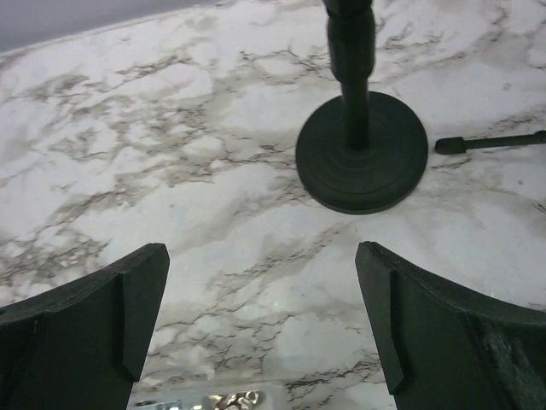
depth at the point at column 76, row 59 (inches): 17.1
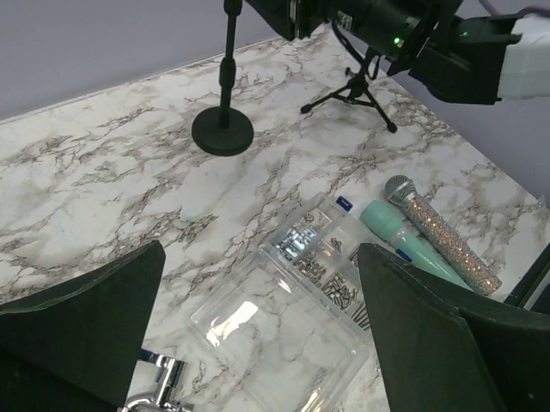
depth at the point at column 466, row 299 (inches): 3.3
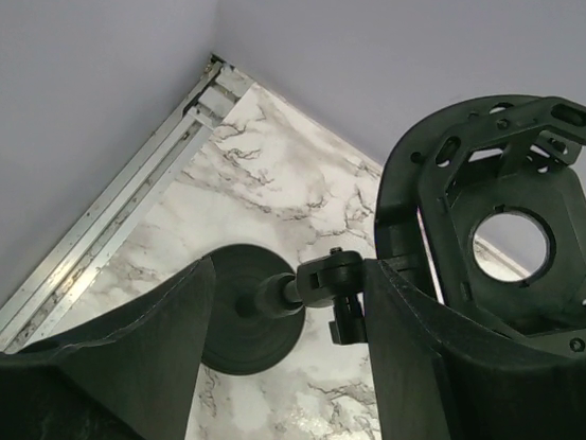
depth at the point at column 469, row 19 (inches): 10.5
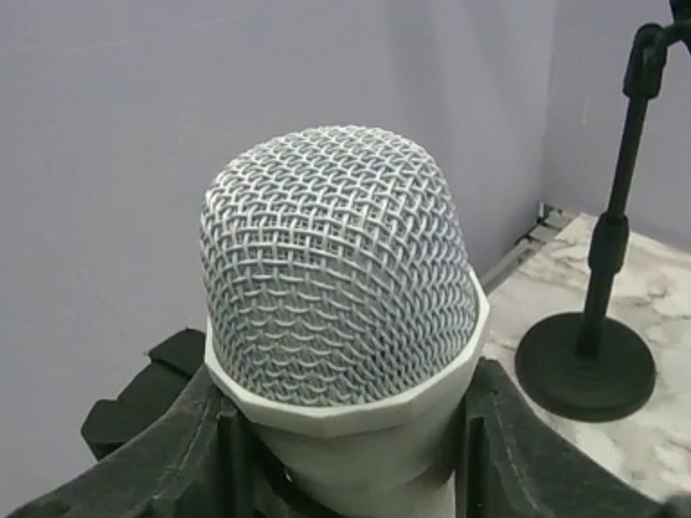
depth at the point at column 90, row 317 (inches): 15.5
